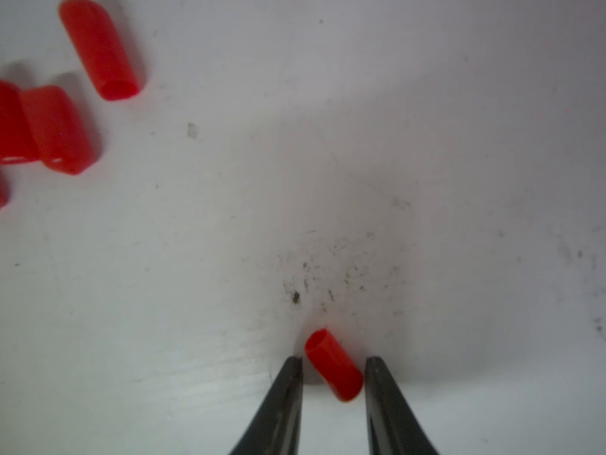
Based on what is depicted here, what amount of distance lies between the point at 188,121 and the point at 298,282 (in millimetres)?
62

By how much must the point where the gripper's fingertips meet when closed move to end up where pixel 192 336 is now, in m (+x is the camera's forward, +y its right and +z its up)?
(0.005, -0.051, 0.013)

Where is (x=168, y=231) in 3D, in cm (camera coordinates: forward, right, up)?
(9.3, -4.6, -0.1)

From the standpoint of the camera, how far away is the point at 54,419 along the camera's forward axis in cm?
11.1

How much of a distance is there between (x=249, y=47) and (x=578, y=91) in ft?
0.348

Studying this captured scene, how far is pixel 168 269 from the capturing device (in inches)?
3.77

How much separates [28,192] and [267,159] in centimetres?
8.1

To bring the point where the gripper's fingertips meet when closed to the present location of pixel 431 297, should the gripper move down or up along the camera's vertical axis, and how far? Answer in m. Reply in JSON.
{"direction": "up", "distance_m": 0.027}

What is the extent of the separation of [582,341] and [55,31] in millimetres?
205

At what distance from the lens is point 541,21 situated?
0.234 ft

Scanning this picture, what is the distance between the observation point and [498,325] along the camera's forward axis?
88 mm

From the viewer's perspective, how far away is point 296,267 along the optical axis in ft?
0.302

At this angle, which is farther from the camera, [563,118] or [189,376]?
[189,376]

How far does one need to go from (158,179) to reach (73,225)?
0.110 feet

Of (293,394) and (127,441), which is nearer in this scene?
(293,394)

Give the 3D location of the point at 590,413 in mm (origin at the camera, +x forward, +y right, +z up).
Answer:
(90, 114, -69)

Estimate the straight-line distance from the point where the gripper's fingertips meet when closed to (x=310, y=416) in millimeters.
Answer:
22

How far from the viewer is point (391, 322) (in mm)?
92

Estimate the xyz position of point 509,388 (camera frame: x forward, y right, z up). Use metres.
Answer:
(0.091, 0.080, -0.058)

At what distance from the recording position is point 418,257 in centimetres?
8.7

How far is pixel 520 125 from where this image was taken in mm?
77

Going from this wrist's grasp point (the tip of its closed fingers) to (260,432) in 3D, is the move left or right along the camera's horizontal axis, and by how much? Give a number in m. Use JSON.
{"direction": "left", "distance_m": 0.021}

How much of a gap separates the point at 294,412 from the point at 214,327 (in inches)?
1.56

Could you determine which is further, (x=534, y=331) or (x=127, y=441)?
(x=127, y=441)

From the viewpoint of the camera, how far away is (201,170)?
0.089 meters
